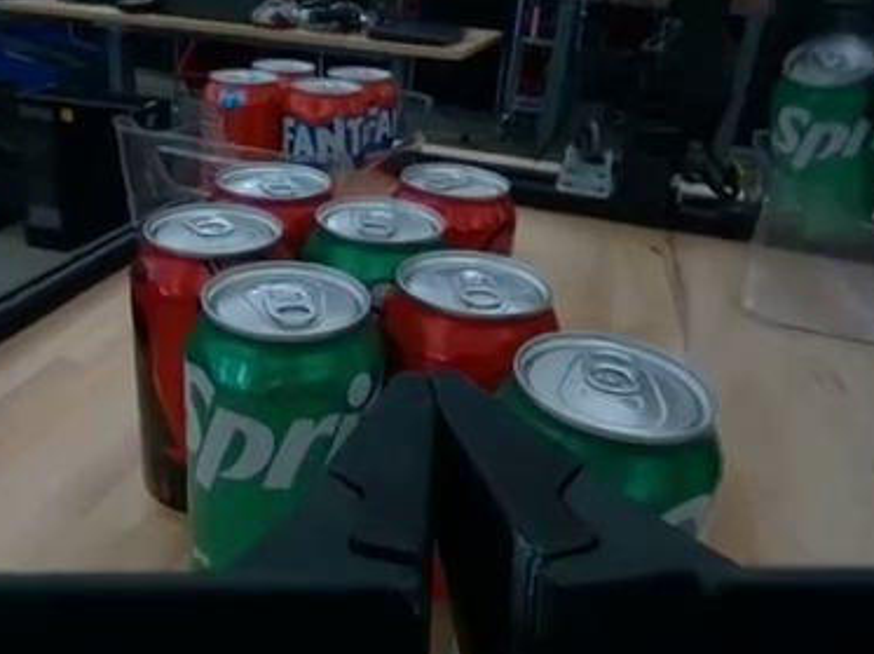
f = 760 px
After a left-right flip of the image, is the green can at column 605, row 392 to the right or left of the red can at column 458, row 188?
left
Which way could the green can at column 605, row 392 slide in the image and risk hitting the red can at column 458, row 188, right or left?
left
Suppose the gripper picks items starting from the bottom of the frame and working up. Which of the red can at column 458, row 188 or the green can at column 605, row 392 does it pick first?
the green can
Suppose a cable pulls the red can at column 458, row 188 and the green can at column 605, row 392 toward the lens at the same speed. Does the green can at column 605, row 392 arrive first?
yes
